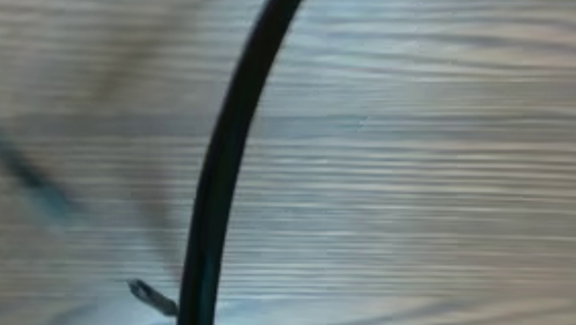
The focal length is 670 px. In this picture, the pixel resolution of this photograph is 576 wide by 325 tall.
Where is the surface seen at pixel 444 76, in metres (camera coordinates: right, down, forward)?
(0.067, -0.037, 0.310)

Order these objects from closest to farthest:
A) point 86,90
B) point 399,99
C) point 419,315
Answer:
point 86,90, point 399,99, point 419,315

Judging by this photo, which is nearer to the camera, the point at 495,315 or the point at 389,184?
the point at 389,184

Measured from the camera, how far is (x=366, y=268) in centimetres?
32.5

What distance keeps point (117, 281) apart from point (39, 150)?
72mm

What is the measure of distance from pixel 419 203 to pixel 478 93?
2.17 inches

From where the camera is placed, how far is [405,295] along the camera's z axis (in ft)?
1.09

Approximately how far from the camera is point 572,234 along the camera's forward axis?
0.34m

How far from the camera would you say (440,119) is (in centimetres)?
31.4

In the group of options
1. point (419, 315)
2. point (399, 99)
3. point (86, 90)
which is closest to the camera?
point (86, 90)

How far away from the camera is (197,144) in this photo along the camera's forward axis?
30.0 centimetres

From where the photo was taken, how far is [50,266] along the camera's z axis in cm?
30.1

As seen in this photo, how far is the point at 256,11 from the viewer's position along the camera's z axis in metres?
0.29

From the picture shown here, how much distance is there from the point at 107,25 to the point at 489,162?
0.600 ft

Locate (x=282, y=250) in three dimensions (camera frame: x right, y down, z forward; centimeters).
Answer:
(-0.3, 4.2, 31.7)

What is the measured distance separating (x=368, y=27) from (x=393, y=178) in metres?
0.07

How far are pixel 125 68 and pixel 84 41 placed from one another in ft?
0.07

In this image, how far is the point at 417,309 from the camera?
33.4 cm

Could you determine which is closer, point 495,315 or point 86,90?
point 86,90

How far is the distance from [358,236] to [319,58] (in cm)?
8.5

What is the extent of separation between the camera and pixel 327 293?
0.33m

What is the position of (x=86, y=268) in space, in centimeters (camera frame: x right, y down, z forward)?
(-9.6, 5.0, 30.4)

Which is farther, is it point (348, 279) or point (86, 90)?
point (348, 279)
